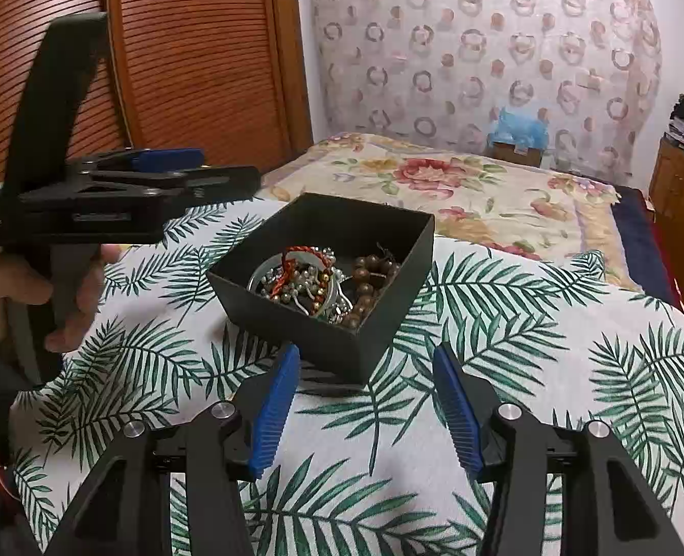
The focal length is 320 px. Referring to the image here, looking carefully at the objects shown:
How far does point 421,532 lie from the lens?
0.119 m

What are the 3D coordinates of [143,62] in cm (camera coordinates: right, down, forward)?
(-60.7, -62.8, 62.8)

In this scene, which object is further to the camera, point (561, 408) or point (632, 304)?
point (632, 304)

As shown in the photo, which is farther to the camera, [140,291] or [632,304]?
[140,291]

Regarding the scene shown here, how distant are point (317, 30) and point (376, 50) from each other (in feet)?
1.581

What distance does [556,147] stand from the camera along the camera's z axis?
147.7 cm

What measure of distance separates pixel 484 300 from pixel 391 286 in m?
0.100

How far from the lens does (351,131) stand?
2145 millimetres

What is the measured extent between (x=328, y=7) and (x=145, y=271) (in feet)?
7.292

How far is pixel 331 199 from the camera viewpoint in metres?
0.274

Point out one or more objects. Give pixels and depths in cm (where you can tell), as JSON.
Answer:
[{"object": "black open box", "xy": [399, 250]}, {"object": "brown wooden bead bracelet", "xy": [368, 285]}, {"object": "leaf-print cloth", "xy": [521, 337], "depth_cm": 19.9}, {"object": "red cord bracelet", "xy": [299, 260]}]

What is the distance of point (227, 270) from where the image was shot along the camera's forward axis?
9.08 inches

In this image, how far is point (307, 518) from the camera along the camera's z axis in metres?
0.133

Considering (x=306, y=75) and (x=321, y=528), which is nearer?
(x=321, y=528)

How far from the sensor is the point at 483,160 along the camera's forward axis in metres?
1.144

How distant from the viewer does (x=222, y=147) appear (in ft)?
3.411

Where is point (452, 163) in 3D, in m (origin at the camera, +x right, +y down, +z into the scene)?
(0.438, -0.460, 1.146)

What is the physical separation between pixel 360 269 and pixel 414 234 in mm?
51
